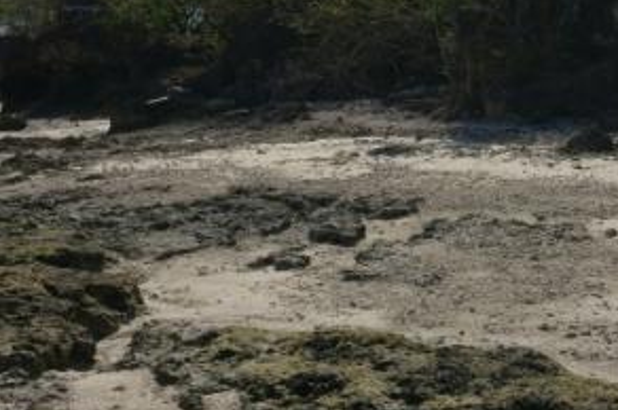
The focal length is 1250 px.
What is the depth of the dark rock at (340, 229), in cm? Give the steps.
Edges: (308, 231), (366, 231)
Actual size ~ 32.2 cm
Size in the image = 366 - 308 = 58 px
Distance from the camera = focal length * actual size / size in the image = 1250 * 32.2 / 58 = 694.0 cm
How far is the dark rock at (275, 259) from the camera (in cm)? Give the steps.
Edges: (248, 264), (311, 258)
Actual size ~ 32.2 cm
Size in the image = sqrt((311 - 248)**2 + (264 - 258)**2) = 63 px
Distance from the camera = focal length * actual size / size in the image = 1250 * 32.2 / 63 = 638.9 cm
